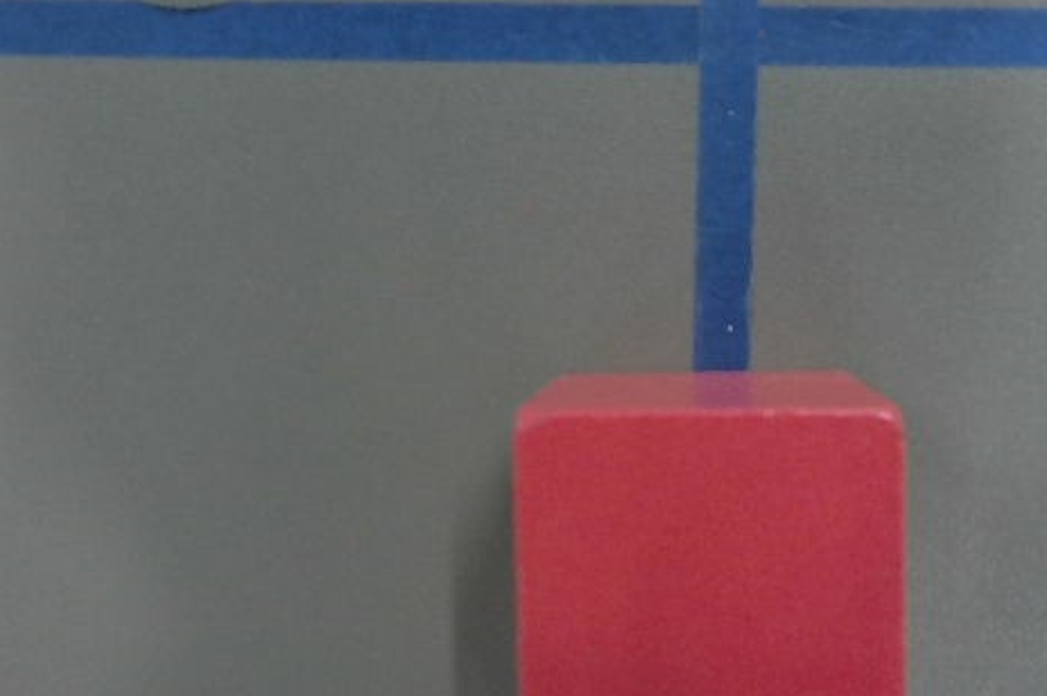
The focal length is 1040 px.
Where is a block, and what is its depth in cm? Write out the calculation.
Location: (711, 520)
Endpoints: (519, 580), (903, 572)
Size in the image = √((903 − 519)² + (580 − 572)²) = 384 px
True size ≈ 4.9 cm
Depth = focal length × true size / size in the image = 1040 × 4.9 / 384 = 13.3 cm
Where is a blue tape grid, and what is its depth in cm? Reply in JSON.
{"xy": [727, 35], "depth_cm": 18.0}
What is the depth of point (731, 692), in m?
0.133
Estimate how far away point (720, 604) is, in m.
0.132
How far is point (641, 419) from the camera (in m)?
0.132
